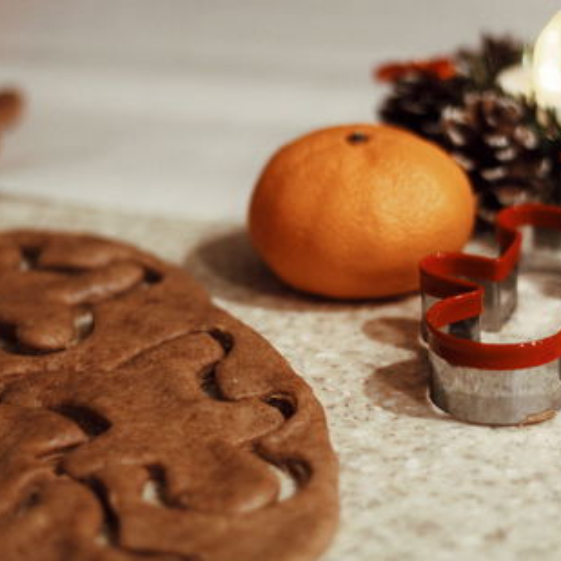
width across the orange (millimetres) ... 70
